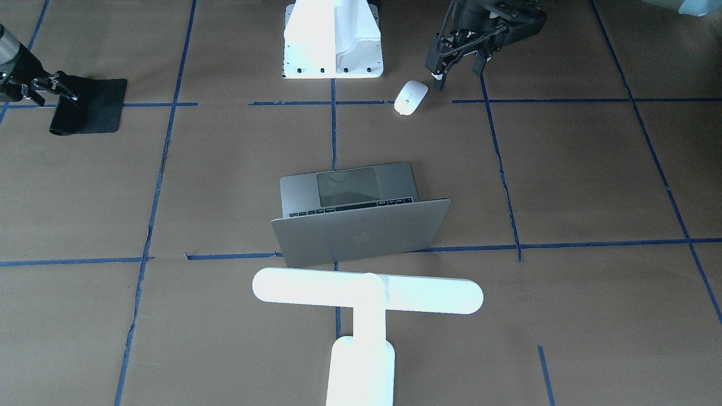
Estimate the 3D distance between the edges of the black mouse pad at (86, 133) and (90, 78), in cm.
16.1
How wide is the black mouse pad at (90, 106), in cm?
14.3
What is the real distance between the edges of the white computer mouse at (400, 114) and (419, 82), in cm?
10.8
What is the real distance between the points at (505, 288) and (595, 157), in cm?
43.1
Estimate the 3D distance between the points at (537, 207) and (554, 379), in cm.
36.3
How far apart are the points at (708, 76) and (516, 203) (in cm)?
74.3
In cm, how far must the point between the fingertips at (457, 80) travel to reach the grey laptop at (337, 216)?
32.8
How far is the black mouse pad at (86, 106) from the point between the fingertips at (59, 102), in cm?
5.3
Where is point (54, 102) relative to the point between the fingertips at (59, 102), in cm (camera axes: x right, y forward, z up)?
-2.7, 2.0, 0.4
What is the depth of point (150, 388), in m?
0.71
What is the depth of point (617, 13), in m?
1.19
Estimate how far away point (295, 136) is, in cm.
95.5
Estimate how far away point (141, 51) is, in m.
1.04
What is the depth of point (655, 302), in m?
0.82
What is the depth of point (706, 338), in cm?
79.5
